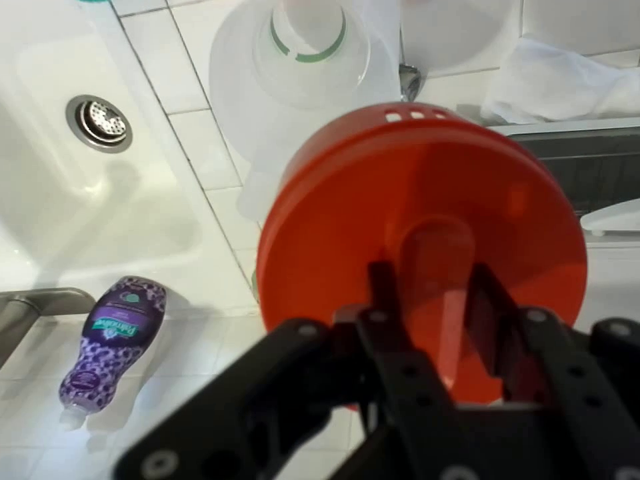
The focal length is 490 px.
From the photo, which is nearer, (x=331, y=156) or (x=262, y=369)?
(x=262, y=369)

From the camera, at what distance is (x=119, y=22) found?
517 millimetres

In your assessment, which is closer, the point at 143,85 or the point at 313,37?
the point at 313,37

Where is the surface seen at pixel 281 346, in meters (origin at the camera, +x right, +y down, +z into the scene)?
(-0.009, 0.025, 0.113)

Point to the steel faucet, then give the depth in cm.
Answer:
(11, 326), 83.8 cm

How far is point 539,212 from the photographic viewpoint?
15.7 centimetres

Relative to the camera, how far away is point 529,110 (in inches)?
19.50

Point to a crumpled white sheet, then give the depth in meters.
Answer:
(581,87), 0.474 meters

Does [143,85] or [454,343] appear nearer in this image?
[454,343]

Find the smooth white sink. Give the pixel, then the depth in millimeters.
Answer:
(141,220), 883 millimeters

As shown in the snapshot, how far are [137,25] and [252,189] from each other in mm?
265

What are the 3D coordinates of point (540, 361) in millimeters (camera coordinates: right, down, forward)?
(46, 25, 99)

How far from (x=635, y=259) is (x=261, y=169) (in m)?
0.295

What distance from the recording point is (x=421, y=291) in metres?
0.154

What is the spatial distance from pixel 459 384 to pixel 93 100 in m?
0.833

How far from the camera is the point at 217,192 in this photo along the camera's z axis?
2.145 feet

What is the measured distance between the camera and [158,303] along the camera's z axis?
2.606ft

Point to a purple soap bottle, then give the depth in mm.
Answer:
[113,344], 712 mm

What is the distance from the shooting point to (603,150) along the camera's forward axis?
46.5 centimetres

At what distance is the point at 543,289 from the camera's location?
0.553 feet

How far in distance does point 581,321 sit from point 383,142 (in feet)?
1.167
